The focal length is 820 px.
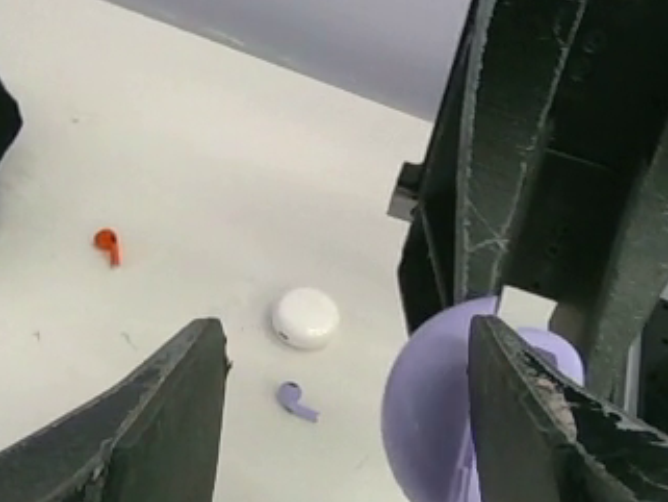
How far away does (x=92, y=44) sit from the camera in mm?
774

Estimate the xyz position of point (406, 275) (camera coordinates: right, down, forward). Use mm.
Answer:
(21, 7, 237)

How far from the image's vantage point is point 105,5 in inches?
32.52

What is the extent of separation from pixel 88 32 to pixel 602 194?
68.3cm

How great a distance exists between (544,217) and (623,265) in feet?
0.129

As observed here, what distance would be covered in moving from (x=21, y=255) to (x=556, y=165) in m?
0.473

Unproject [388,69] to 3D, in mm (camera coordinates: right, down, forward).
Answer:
(58, -195, 868)

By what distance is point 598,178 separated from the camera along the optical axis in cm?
20.6

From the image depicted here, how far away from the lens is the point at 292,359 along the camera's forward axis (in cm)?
57.6

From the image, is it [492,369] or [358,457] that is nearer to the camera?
[492,369]

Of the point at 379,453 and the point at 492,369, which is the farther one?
the point at 379,453

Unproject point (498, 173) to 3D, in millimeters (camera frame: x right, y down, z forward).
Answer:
(37, -17, 181)

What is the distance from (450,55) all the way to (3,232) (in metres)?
0.471

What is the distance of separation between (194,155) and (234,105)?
83 millimetres

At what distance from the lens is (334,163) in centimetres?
73.0

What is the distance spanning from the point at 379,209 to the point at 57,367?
0.298 metres

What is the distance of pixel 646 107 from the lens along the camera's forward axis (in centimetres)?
19.2

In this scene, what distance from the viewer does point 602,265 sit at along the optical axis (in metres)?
0.188

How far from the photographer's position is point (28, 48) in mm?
750

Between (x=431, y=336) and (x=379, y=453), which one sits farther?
(x=379, y=453)

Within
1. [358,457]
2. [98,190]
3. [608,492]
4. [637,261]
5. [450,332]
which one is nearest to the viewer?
[608,492]

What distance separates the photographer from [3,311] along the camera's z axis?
552mm

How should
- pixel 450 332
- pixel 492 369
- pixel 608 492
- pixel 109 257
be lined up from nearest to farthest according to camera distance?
pixel 608 492 < pixel 492 369 < pixel 450 332 < pixel 109 257
